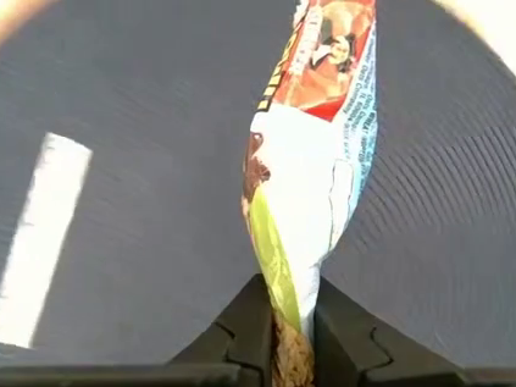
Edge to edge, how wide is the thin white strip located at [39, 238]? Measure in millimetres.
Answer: Approximately 21 millimetres
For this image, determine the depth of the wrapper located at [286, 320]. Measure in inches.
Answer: Approximately 3.1 inches
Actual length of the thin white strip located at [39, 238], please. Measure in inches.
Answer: Approximately 3.7 inches
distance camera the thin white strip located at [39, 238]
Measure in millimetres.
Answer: Approximately 177 millimetres
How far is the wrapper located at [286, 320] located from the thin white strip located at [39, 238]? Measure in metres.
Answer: Approximately 0.143 metres
